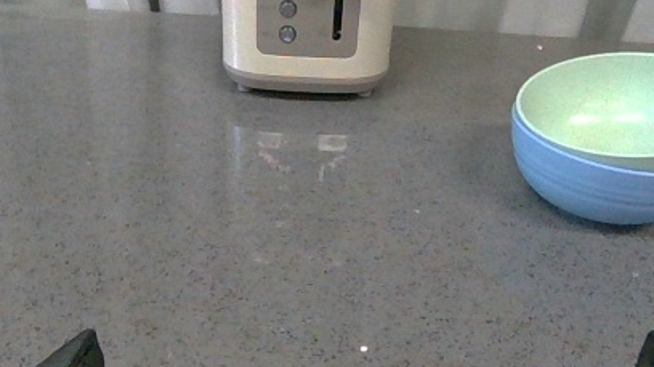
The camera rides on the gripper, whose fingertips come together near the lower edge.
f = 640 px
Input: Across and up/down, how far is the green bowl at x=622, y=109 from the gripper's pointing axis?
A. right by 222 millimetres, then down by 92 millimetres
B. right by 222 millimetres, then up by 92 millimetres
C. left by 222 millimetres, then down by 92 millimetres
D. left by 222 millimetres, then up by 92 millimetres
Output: A.
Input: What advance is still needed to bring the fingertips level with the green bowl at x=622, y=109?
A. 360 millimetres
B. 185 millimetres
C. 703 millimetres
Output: A.
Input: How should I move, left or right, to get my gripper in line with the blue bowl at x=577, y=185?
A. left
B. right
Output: B.
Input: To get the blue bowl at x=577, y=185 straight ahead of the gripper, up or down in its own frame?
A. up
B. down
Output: B.
